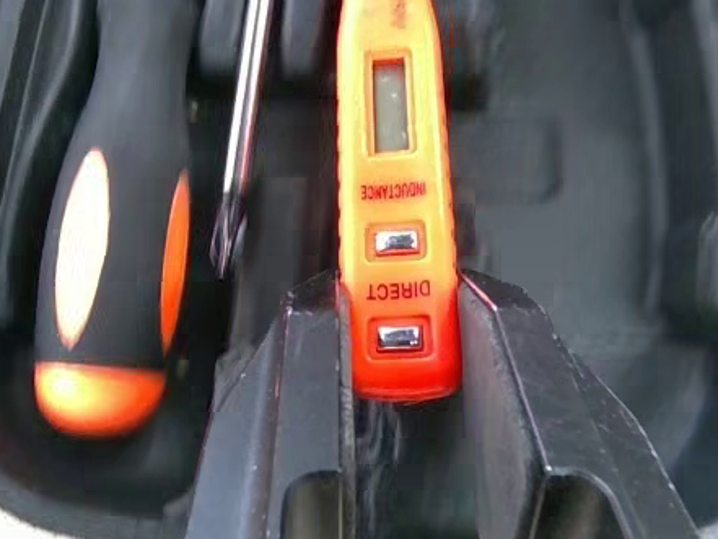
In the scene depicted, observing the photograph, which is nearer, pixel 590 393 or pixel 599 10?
pixel 590 393

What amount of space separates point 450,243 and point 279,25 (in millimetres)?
57

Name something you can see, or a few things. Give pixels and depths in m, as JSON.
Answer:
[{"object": "orange tester pen", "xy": [388, 142], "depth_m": 0.101}]

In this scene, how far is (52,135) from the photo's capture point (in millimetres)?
114

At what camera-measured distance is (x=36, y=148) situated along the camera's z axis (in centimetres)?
11.1

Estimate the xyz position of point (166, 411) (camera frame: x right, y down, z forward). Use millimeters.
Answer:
(-33, 24, 111)

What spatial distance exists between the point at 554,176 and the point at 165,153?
2.86 inches

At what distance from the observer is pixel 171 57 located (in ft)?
0.382

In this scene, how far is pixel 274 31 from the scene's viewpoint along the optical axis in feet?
0.397

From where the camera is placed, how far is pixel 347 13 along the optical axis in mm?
110

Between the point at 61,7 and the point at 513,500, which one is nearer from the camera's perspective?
the point at 513,500

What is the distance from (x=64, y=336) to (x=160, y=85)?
0.154 ft

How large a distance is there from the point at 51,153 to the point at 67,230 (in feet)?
0.060

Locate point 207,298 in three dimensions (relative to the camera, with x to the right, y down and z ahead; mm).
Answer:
(-27, 5, 115)

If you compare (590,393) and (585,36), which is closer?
(590,393)

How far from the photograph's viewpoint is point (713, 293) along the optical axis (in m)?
0.106

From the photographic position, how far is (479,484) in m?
0.079

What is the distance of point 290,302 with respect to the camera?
0.088 meters
